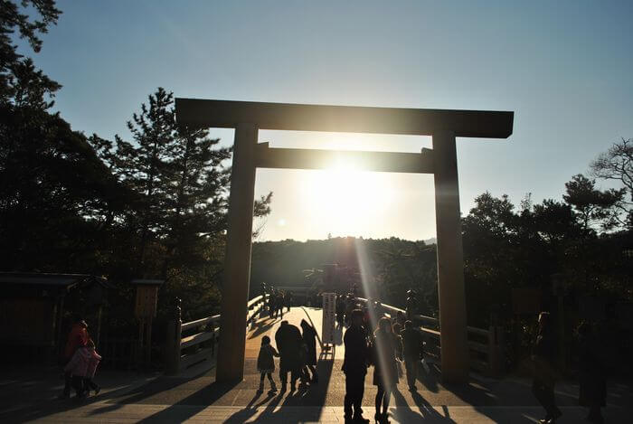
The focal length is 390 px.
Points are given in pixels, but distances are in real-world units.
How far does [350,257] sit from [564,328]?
36.1 metres

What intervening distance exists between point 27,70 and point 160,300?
1121 centimetres

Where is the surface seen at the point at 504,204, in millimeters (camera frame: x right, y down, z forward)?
(21625, -834, 45000)

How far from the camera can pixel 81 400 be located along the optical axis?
6922 millimetres

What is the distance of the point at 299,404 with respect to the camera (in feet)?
23.0

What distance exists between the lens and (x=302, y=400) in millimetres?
7367

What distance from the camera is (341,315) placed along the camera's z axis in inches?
773

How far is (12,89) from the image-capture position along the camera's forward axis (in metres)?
15.4

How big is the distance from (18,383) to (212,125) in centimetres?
691

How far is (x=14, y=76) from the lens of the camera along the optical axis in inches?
606

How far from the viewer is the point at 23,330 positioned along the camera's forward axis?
9859 millimetres

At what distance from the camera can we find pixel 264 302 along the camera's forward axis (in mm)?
28438

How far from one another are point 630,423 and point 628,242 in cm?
1987

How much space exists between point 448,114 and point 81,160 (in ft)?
51.8

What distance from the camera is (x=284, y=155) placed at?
9492 millimetres

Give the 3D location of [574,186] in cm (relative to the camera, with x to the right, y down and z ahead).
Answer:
(2308, -226, 3491)

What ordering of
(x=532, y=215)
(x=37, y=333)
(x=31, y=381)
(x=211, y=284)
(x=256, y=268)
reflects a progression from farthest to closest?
1. (x=256, y=268)
2. (x=532, y=215)
3. (x=211, y=284)
4. (x=37, y=333)
5. (x=31, y=381)

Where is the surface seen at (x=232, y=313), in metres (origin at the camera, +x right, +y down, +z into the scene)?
(-1.82, 2.20, 8.48)

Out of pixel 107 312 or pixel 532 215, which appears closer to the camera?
pixel 107 312

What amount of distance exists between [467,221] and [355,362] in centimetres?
3955

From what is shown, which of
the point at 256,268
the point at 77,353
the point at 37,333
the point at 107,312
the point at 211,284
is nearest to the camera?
the point at 77,353

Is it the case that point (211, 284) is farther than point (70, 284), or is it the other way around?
point (211, 284)

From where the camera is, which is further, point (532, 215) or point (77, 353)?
point (532, 215)
